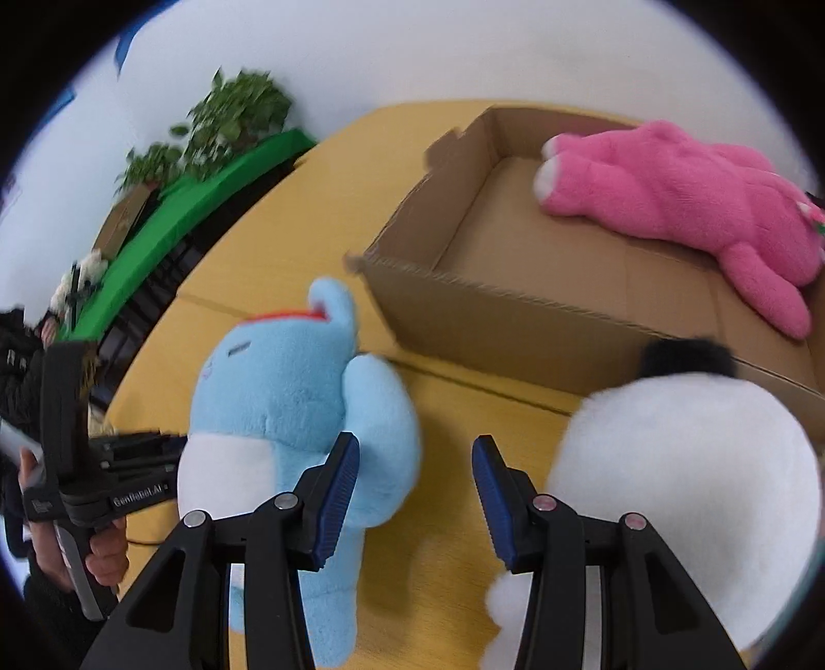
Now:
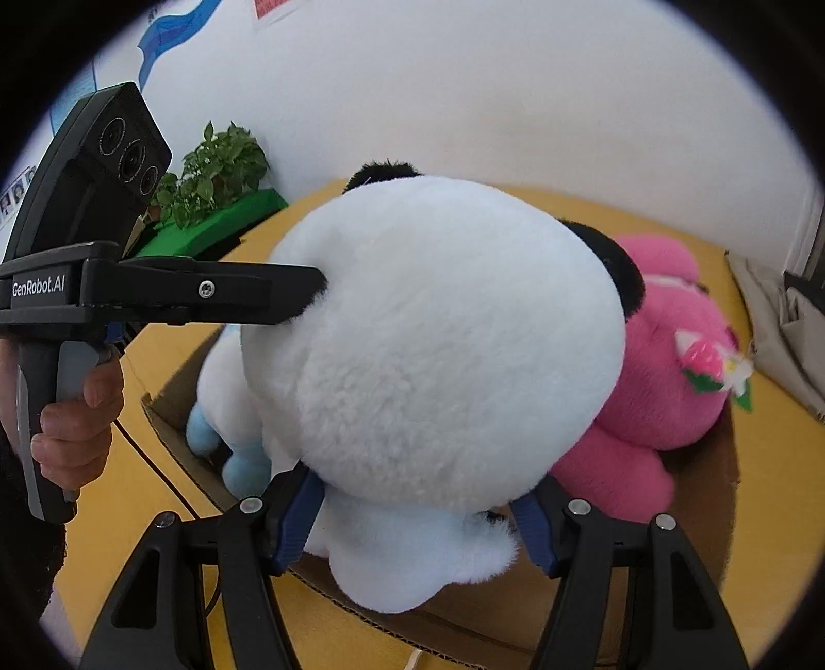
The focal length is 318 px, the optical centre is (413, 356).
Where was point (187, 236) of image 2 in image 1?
[208, 187]
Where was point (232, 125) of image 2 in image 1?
[244, 70]
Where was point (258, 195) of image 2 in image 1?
[283, 135]
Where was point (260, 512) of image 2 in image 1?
on the gripper
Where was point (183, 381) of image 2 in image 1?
[388, 233]
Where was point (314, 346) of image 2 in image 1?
moved
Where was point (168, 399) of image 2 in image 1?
[373, 256]
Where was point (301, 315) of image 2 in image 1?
moved
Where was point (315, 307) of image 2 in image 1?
moved
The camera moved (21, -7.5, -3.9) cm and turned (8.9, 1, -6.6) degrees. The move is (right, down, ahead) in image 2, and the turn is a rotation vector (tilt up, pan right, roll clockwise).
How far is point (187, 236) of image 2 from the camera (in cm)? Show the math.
In image 1: (208, 187)
Lens distortion: too large to triangulate
Estimated depth ≈ 89.5 cm
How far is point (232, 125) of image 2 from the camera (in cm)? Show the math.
In image 1: (244, 70)
Lens distortion: too large to triangulate
Estimated depth ≈ 86.6 cm
